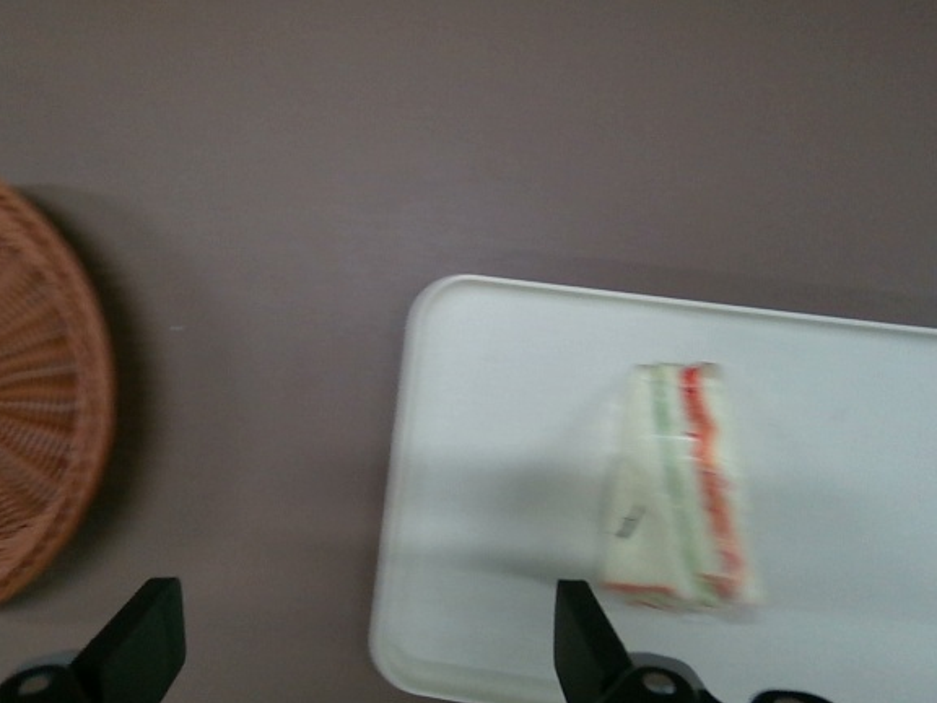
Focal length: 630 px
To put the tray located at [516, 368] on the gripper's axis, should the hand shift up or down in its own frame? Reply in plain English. It's up in the gripper's frame.
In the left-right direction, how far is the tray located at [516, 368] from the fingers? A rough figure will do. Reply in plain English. Roughly 3 inches right for the tray.
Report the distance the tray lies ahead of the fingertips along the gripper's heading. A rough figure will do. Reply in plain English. Approximately 9 inches.
